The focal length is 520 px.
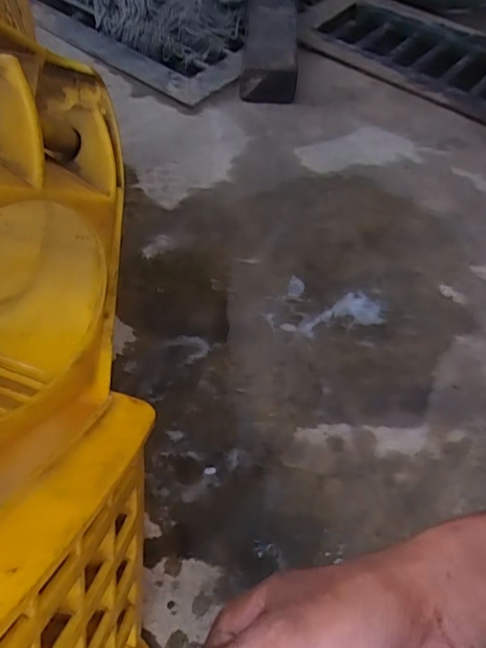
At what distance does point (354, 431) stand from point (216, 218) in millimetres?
306

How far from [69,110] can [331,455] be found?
0.344m

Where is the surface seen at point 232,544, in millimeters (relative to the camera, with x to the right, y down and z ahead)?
(-9, 178, 425)

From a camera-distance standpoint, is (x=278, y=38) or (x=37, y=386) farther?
(x=278, y=38)

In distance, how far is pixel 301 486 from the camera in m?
0.451

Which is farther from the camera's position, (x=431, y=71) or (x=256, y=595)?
(x=431, y=71)

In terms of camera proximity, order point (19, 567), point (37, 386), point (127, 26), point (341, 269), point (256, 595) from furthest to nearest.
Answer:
point (127, 26) → point (341, 269) → point (37, 386) → point (256, 595) → point (19, 567)

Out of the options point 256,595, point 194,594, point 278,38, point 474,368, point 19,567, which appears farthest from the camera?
point 278,38

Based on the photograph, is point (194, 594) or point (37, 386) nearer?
point (37, 386)

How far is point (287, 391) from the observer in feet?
1.656

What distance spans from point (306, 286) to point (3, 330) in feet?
1.128

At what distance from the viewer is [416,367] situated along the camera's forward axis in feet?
1.712

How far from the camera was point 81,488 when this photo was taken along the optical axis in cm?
23.8

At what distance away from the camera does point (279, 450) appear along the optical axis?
1.541 ft

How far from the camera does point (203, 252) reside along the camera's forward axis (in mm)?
610

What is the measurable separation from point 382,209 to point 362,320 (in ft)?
0.563

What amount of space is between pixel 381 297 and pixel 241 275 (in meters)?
0.154

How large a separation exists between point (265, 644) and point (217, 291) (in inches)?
15.37

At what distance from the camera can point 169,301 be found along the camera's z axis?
0.568 m

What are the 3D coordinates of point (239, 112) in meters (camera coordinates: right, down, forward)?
(-0.005, -0.310, 0.766)

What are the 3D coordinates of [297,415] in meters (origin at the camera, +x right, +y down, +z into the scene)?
(0.050, 0.085, 0.489)

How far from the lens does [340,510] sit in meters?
0.439

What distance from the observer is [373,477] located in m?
0.456
